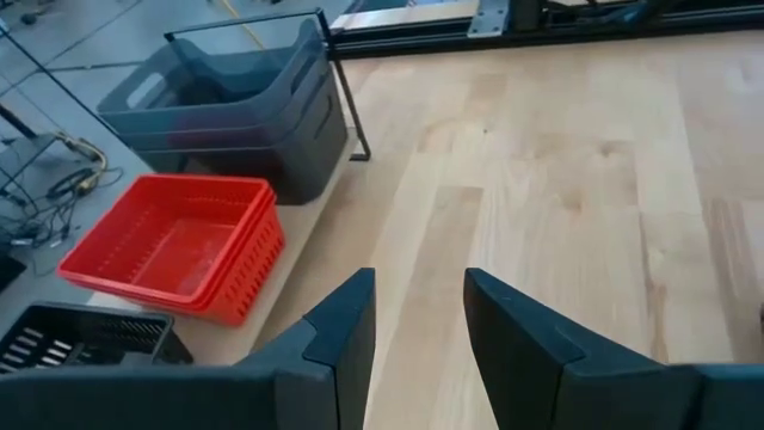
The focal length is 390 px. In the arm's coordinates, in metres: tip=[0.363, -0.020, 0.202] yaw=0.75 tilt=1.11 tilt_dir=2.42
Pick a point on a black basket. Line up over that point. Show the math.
Black basket: pixel (82, 337)
Going straight down, the gripper lands: below the image
Error right in the image ≈ -0.322 m
Error up in the image ≈ 0.095 m
Image right, in the arm's axes = (cos(yaw), sin(yaw)) = (cos(0.75), sin(0.75)) = (0.732, 0.682)
Image up, in the arm's axes = (-sin(yaw), cos(yaw)) = (-0.682, 0.732)
Move = error right × image right + error up × image up = -0.322 × (0.732, 0.682) + 0.095 × (-0.682, 0.732) = (-0.300, -0.150) m
Goal = tip + move = (0.363, -0.020) + (-0.300, -0.150) = (0.063, -0.170) m
Distance to move = √((-0.300)² + (-0.150)²) = 0.335 m
Lined up before the move (within 0.02 m)? 0.335 ≥ 0.02, so no
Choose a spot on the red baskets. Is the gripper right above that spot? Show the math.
Red baskets: pixel (179, 244)
Going straight down, the gripper lands: below the image
Error right in the image ≈ -0.261 m
Error up in the image ≈ 0.190 m
Image right, in the arm's axes = (cos(yaw), sin(yaw)) = (cos(0.75), sin(0.75)) = (0.732, 0.682)
Image up, in the arm's axes = (-sin(yaw), cos(yaw)) = (-0.682, 0.732)
Move = error right × image right + error up × image up = -0.261 × (0.732, 0.682) + 0.190 × (-0.682, 0.732) = (-0.321, -0.039) m
Goal = tip + move = (0.363, -0.020) + (-0.321, -0.039) = (0.042, -0.059) m
Distance to move = √((-0.321)² + (-0.039)²) = 0.323 m
Lined up (within 0.02 m)? 0.323 ≥ 0.02, so no
